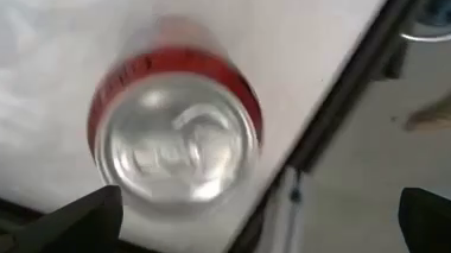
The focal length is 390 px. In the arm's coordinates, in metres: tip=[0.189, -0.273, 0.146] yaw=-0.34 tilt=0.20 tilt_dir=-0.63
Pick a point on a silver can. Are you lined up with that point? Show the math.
Silver can: pixel (176, 111)
Spot straight below the gripper: (228, 166)
Gap right in the picture ≈ -0.016 m
Gap up in the picture ≈ 0.020 m
Picture right, in the arm's axes = (cos(yaw), sin(yaw)) = (cos(-0.34), sin(-0.34)) = (0.943, -0.333)
Picture up, in the arm's axes = (-sin(yaw), cos(yaw)) = (0.333, 0.943)
Move = gap right × picture right + gap up × picture up = -0.016 × (0.943, -0.333) + 0.020 × (0.333, 0.943) = (-0.008, 0.024) m
Goal = tip + move = (0.189, -0.273) + (-0.008, 0.024) = (0.181, -0.249) m
Distance to move = √((-0.008)² + 0.024²) = 0.025 m
Lined up (within 0.02 m)? 0.025 ≥ 0.02, so no
